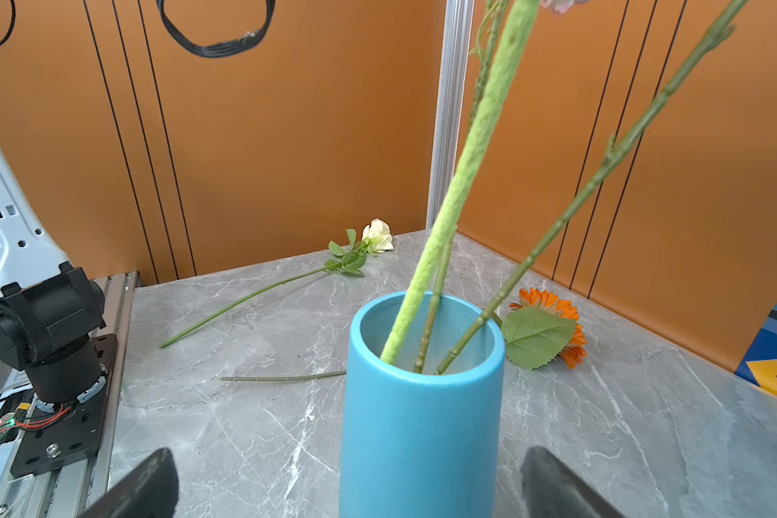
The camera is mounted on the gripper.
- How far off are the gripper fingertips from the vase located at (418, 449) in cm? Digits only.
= 6.3
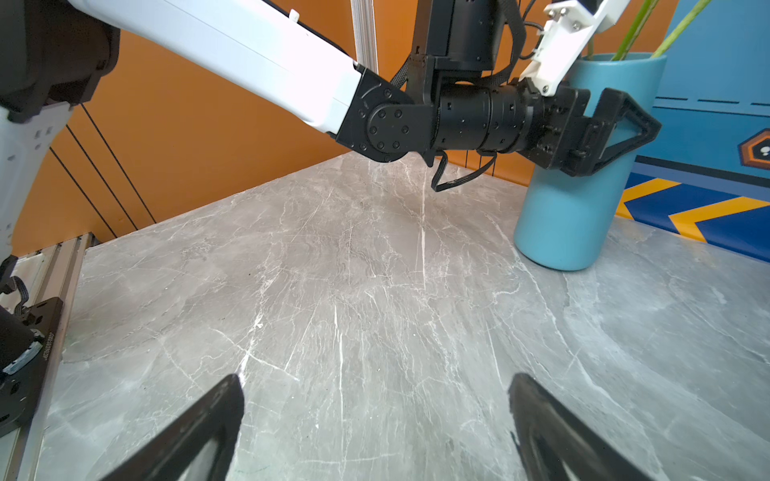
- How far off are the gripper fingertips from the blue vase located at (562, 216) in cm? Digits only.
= 31.0
